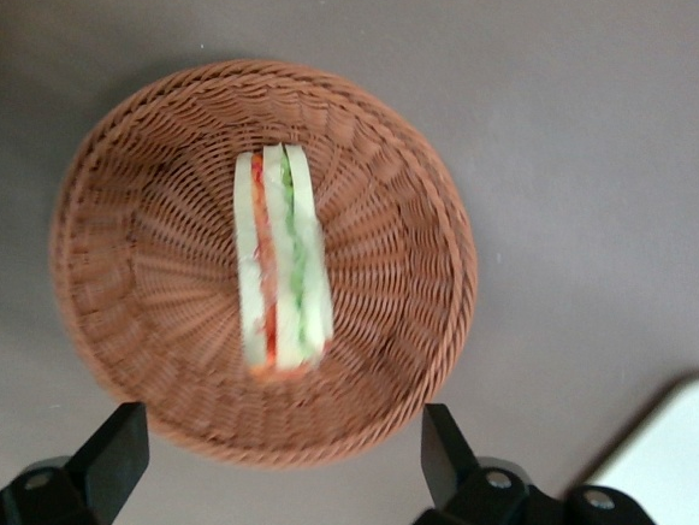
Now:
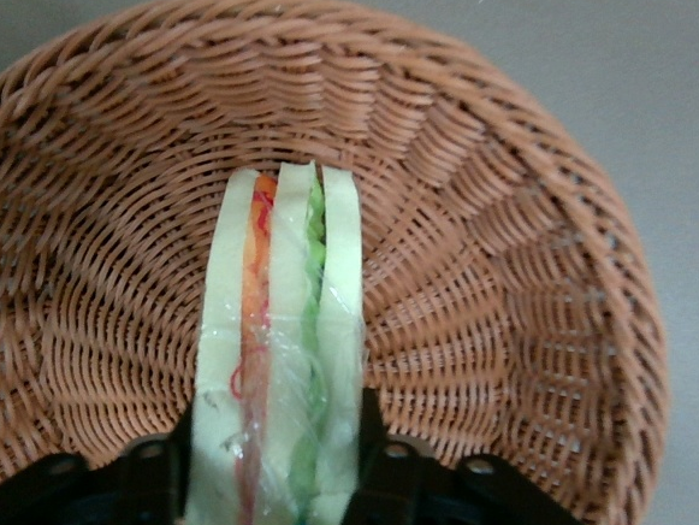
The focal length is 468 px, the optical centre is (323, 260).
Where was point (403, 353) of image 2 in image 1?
[346, 246]
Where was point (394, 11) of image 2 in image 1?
[312, 44]
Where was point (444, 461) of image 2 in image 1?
[377, 311]
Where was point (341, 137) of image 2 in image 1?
[289, 126]
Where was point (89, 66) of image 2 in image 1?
[148, 110]
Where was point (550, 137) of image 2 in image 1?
[389, 118]
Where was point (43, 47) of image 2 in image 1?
[124, 103]
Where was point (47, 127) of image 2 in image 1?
[128, 143]
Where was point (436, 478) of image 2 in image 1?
on the gripper
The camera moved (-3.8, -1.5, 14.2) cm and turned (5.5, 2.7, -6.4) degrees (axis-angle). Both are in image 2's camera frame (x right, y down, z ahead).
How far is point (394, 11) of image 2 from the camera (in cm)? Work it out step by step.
Match in image 1: (312, 44)
Lens distortion: small
Without the rotation = (312, 44) rotated by (-5.5, -2.7, 6.4) degrees = (312, 95)
Parallax in y = 95 - 11 = 84 px
Pixels from centre = 95 - 260 = -165 px
Depth = (focal length * move down - pixels from centre * move ahead) / parallax = (468 * (-1.5) - (-165) * 14.2) / 84 = (-702 - (-2343)) / 84 = 1641 / 84 = 19.5 cm
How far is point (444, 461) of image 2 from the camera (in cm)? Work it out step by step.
Match in image 1: (377, 311)
Lens distortion: small
Without the rotation = (377, 311) rotated by (-5.5, -2.7, 6.4) degrees = (347, 361)
Parallax in y = 361 - 461 = -100 px
Pixels from centre = 361 - 260 = 101 px
Depth = (focal length * move down - pixels from centre * move ahead) / parallax = (468 * (-1.5) - 101 * 14.2) / (-100) = (-702 - 1434.2) / (-100) = -2136.2 / (-100) = 21.4 cm
